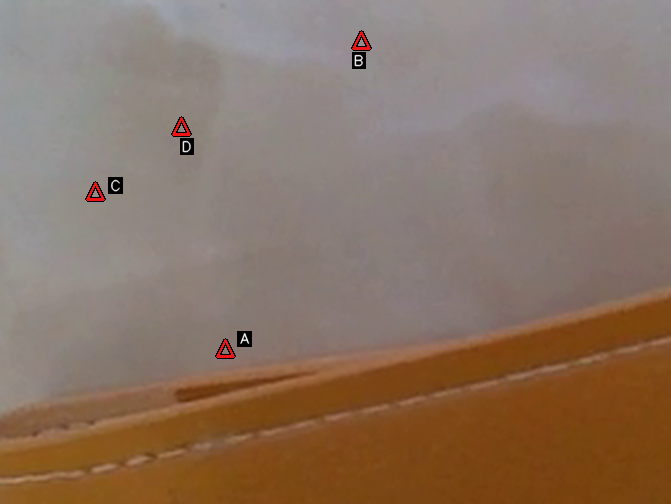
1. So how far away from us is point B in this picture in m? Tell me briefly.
Point B sits about 0.092 metres away.
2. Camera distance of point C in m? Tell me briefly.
Its depth is about 0.100 metres.
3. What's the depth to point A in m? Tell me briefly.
Around 0.102 metres.
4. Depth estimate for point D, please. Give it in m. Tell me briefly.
It's 0.097 metres away.
